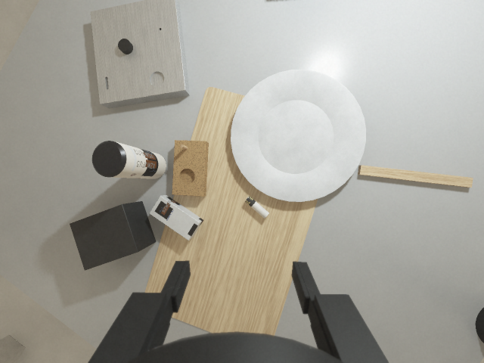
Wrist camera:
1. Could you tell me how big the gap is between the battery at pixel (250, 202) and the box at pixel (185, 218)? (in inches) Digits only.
3.6
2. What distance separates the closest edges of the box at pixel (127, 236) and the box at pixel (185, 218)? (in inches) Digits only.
0.8
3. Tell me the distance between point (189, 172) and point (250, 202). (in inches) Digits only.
5.3
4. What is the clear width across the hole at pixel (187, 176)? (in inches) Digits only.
1.2
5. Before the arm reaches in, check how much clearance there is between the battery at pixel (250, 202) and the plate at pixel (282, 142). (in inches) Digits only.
0.8
